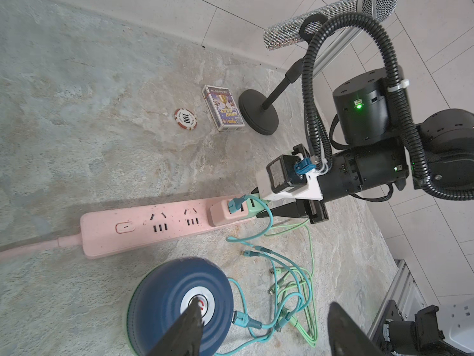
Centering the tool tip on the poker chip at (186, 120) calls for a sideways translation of 138 mm to the left.
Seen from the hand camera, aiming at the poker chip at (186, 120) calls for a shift up.
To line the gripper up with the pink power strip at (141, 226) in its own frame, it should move 143 mm to the left and 60 mm down.
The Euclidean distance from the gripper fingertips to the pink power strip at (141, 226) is 208 mm.
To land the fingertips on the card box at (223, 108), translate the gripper 83 mm to the left, 30 mm up and 383 mm forward.
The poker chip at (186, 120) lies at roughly 374 mm from the camera.
